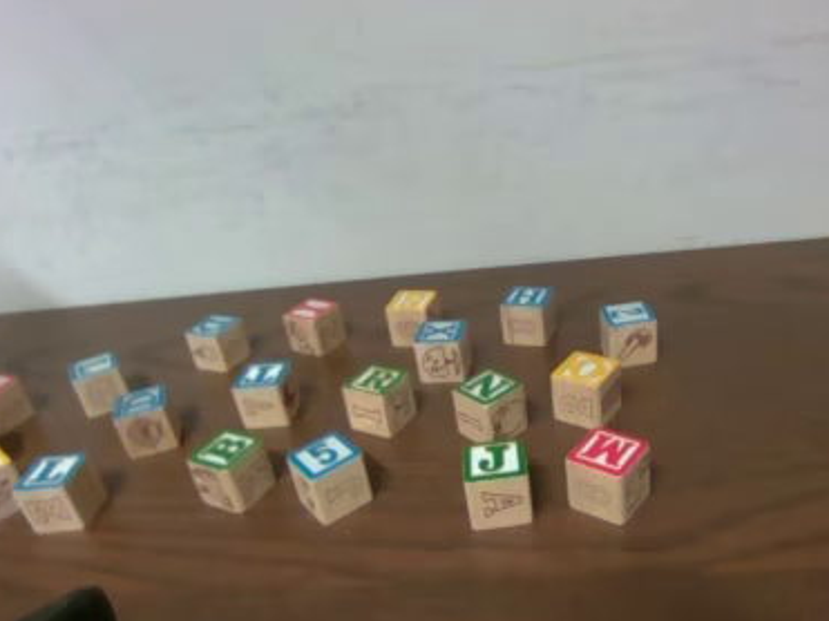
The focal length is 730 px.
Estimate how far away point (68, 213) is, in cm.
61.6
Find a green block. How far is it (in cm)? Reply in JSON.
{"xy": [494, 461], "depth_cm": 34.0}
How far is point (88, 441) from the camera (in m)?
0.47
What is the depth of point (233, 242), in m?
0.62
